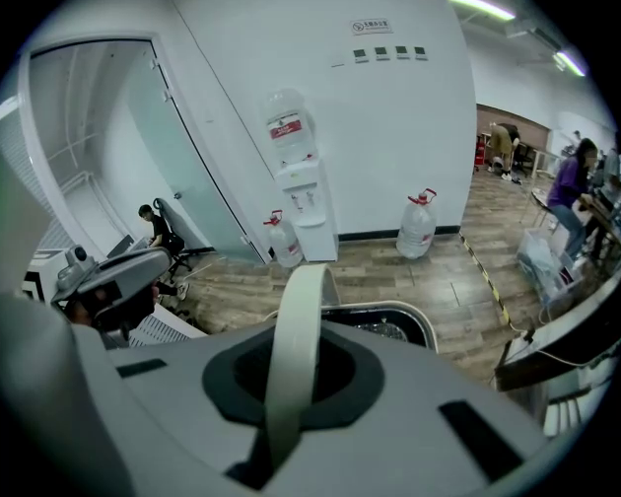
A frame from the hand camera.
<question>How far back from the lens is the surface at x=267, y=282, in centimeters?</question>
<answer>approximately 133.4 cm</answer>
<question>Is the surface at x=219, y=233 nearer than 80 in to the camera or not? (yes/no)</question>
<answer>yes</answer>
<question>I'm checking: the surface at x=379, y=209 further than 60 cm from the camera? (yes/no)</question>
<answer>yes</answer>
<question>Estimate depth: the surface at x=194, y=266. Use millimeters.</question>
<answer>approximately 1934 mm</answer>
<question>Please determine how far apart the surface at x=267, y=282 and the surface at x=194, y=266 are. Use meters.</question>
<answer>approximately 1.513 m</answer>
